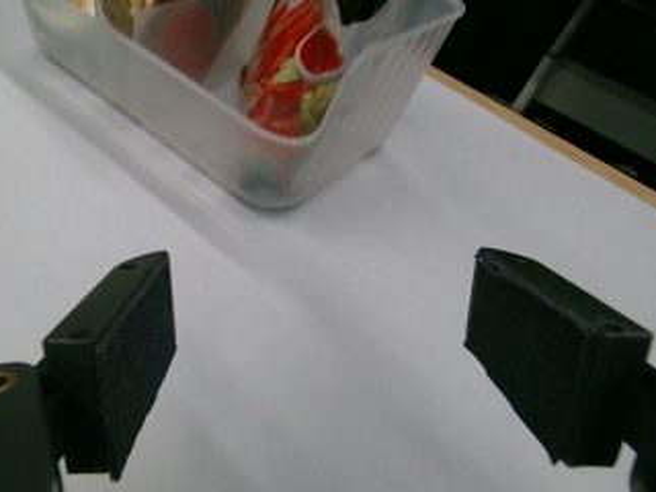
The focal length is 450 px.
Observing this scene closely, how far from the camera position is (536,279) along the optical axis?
8.8 cm

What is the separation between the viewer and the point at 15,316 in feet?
0.510

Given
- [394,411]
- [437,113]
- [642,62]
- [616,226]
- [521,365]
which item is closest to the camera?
[521,365]

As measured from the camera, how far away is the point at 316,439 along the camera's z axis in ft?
0.526

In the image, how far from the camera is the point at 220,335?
0.578 feet

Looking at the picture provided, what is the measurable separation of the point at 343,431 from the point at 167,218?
12.5 centimetres

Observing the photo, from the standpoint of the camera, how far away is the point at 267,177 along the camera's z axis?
0.207m

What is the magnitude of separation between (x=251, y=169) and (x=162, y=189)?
5.1 cm

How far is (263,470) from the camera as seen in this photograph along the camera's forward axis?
0.485 feet

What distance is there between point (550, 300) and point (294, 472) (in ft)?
0.359

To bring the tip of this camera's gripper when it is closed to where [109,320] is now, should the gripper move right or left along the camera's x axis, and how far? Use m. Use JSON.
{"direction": "left", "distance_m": 0.032}

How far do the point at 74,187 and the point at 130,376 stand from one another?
0.549 ft

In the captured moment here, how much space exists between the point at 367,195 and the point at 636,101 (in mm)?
1548

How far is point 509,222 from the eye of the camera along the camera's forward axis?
0.932ft

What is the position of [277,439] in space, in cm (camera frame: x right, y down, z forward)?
(-1.8, 6.8, 15.6)

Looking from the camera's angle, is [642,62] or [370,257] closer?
[370,257]

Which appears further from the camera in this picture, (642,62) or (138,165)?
(642,62)

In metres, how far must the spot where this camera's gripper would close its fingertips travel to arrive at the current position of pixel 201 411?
0.079

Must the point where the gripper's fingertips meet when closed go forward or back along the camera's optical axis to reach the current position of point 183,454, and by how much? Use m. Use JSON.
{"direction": "forward", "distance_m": 0.031}

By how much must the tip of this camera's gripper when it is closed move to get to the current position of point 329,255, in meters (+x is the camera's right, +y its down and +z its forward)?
(0.002, -0.002, 0.110)

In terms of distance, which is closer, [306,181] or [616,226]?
[306,181]

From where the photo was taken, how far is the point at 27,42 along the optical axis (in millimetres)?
276

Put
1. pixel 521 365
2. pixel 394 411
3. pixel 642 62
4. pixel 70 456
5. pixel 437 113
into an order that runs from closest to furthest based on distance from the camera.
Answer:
1. pixel 70 456
2. pixel 521 365
3. pixel 394 411
4. pixel 437 113
5. pixel 642 62

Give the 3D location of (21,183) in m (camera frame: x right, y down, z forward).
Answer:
(-0.145, -0.030, 0.197)

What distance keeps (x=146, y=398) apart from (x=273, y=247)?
140 mm

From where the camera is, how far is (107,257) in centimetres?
18.4

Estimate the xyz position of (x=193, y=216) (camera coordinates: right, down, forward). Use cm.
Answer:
(-6.6, -1.5, 21.5)
